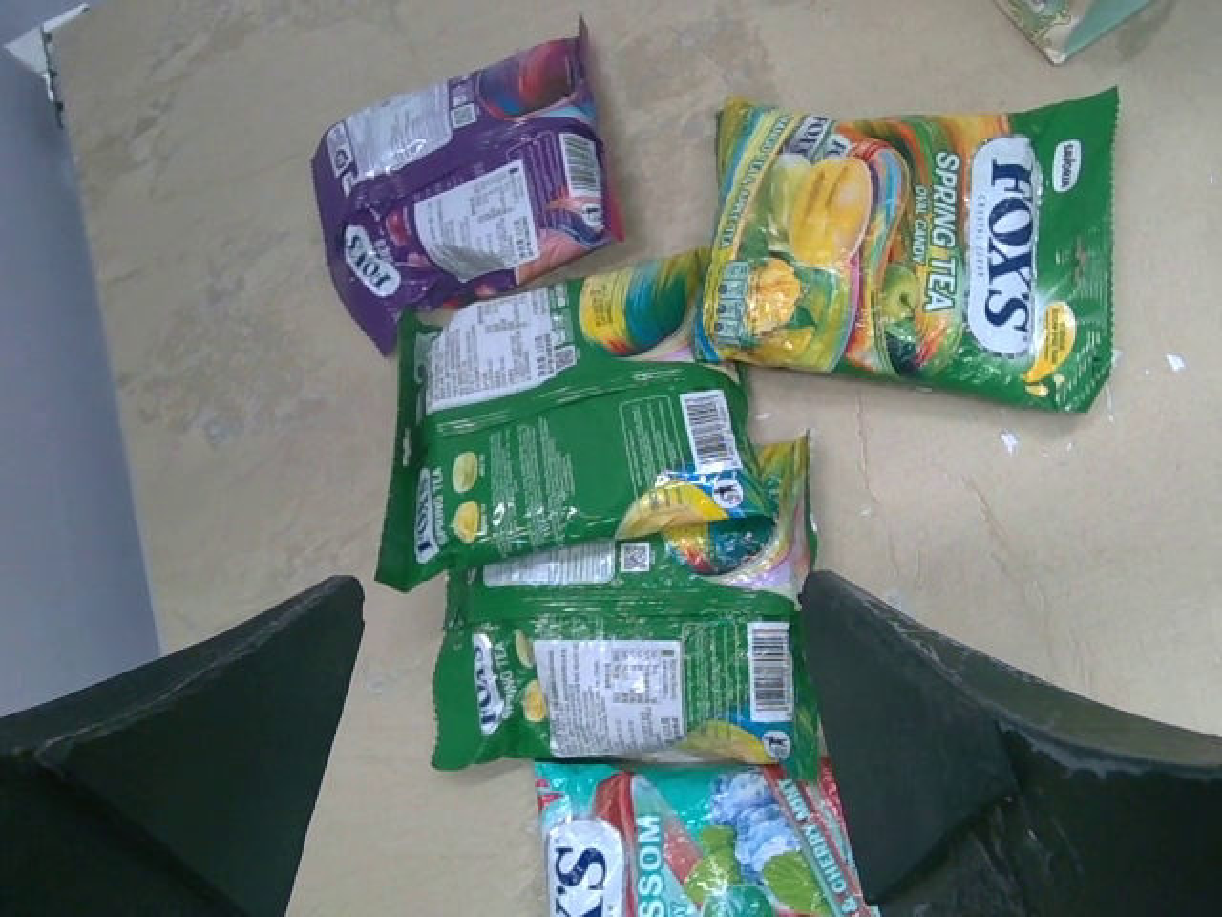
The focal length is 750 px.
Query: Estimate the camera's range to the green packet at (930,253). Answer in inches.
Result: About 11.6 in
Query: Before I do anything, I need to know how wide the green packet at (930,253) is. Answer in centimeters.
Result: About 15.5 cm
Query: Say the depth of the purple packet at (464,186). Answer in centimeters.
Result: About 35.3 cm
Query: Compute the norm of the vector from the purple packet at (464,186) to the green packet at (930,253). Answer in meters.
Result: About 0.212 m
